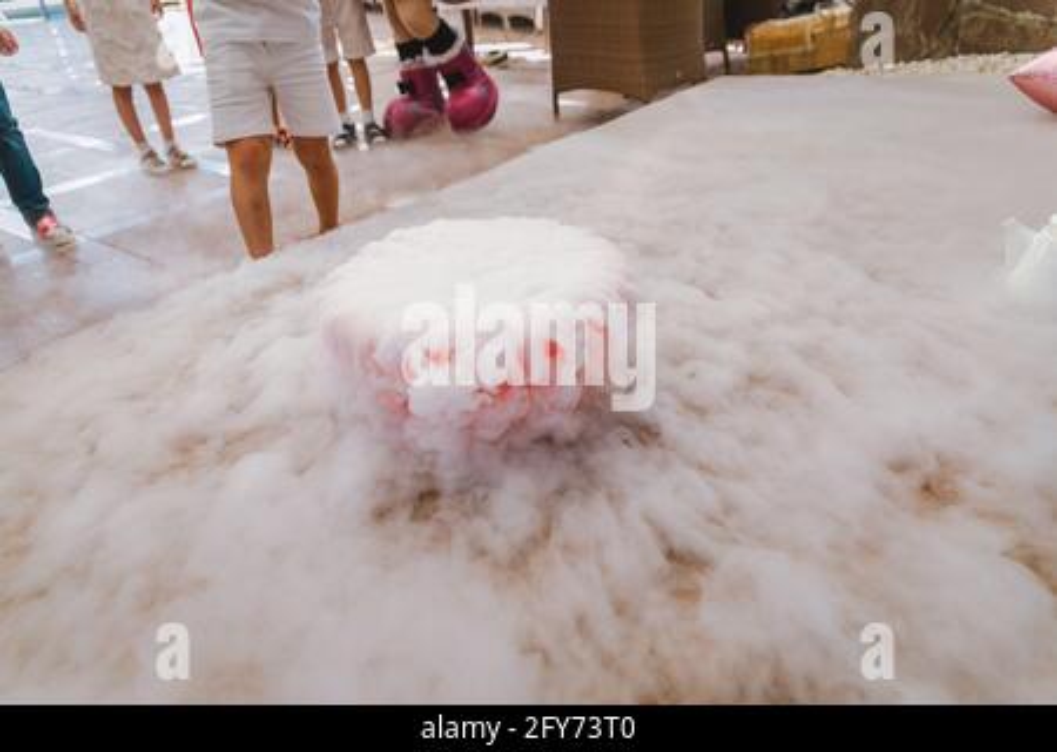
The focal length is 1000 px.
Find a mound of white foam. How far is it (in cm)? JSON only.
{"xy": [473, 327], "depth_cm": 148.1}
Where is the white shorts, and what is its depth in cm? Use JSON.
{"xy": [257, 88], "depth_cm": 239.0}
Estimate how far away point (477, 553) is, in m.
1.46
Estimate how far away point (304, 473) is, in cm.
159.4
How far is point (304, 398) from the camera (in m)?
1.74
